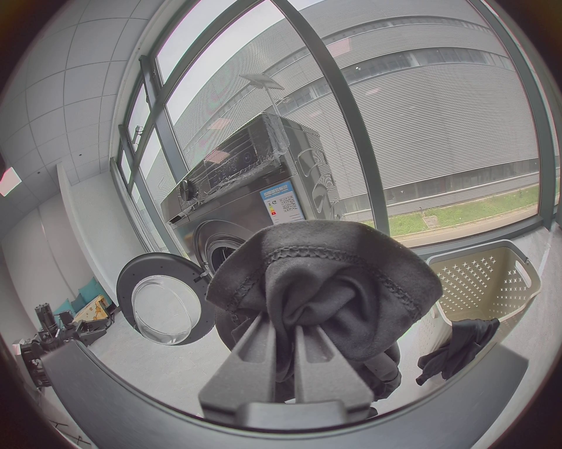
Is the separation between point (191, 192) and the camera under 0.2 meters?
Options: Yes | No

No

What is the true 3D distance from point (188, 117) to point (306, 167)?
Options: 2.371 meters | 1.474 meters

1.474 meters

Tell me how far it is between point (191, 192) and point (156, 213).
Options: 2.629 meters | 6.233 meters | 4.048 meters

2.629 meters

